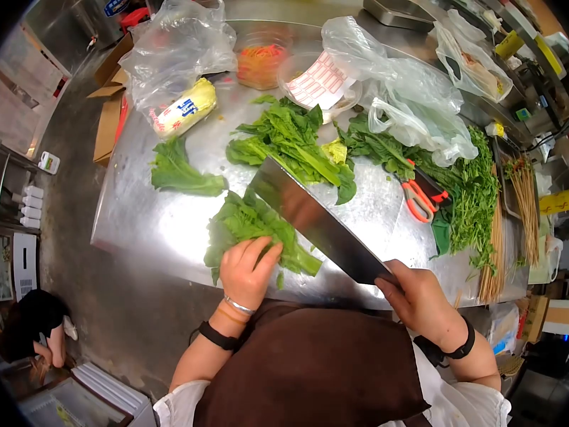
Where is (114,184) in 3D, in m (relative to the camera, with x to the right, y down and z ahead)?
(-0.407, -0.070, 0.400)

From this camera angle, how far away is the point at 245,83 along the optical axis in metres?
0.45

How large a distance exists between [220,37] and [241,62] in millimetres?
108

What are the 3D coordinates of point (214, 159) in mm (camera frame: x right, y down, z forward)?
(-144, -110, 424)

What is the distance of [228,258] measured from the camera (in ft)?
1.10

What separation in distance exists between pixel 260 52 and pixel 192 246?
1.547 ft

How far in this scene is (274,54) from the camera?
40.9cm

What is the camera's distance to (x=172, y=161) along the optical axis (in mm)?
372

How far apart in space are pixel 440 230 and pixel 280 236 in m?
0.37

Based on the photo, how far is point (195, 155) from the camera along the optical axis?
0.43 metres

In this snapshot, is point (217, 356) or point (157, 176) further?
point (157, 176)

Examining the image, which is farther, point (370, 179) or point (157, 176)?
point (370, 179)

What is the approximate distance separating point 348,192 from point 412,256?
205 mm

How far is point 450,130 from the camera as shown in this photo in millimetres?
389

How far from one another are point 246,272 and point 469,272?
55.8cm

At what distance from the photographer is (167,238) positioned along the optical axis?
0.40 m

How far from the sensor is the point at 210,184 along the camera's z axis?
387 mm

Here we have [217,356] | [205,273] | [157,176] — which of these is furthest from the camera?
[205,273]

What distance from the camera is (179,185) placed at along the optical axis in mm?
373

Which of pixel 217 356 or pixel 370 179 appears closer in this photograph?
pixel 217 356

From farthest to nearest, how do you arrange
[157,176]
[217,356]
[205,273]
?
1. [205,273]
2. [157,176]
3. [217,356]

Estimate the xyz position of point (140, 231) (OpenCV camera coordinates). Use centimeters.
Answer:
(-31.0, 3.9, 39.3)

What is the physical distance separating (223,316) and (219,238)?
0.432 ft
